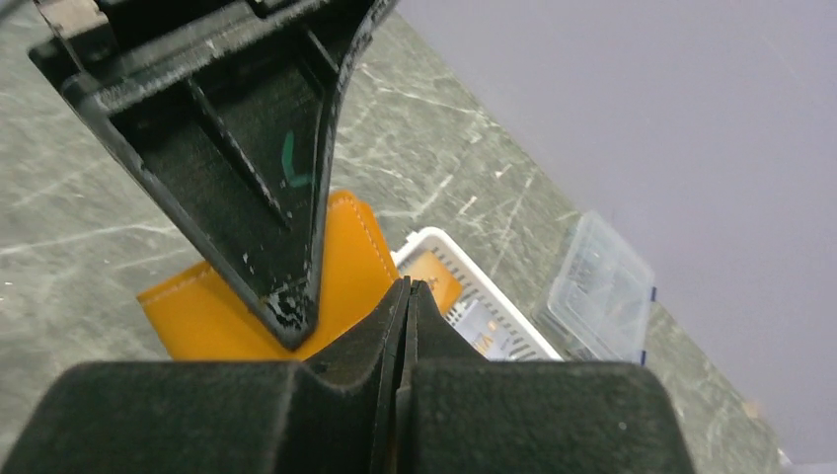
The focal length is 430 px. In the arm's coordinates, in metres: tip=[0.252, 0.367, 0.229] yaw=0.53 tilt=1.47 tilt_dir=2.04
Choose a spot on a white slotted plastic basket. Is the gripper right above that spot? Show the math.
White slotted plastic basket: at (530, 348)
Spot straight below the gripper: (270, 406)
Error right in the picture ≈ 0.240 m
Error up in the picture ≈ 0.078 m
Picture right, in the arm's axes = (cos(yaw), sin(yaw)) = (cos(0.53), sin(0.53)) = (0.863, 0.506)
Picture up, in the arm's axes = (-sin(yaw), cos(yaw)) = (-0.506, 0.863)
Move = error right × picture right + error up × picture up = 0.240 × (0.863, 0.506) + 0.078 × (-0.506, 0.863) = (0.168, 0.189) m
Target = tip + move = (0.252, 0.367) + (0.168, 0.189) = (0.420, 0.556) m
Distance to move = √(0.168² + 0.189²) = 0.253 m
Lined up (within 0.02 m)? 0.253 ≥ 0.02, so no
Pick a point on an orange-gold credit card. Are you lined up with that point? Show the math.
Orange-gold credit card: at (448, 288)
Spot straight below the gripper: (270, 406)
Error right in the picture ≈ 0.148 m
Error up in the picture ≈ 0.126 m
Picture right, in the arm's axes = (cos(yaw), sin(yaw)) = (cos(0.53), sin(0.53)) = (0.863, 0.506)
Picture up, in the arm's axes = (-sin(yaw), cos(yaw)) = (-0.506, 0.863)
Move = error right × picture right + error up × picture up = 0.148 × (0.863, 0.506) + 0.126 × (-0.506, 0.863) = (0.064, 0.184) m
Target = tip + move = (0.252, 0.367) + (0.064, 0.184) = (0.316, 0.551) m
Distance to move = √(0.064² + 0.184²) = 0.195 m
Lined up (within 0.02 m)? 0.195 ≥ 0.02, so no
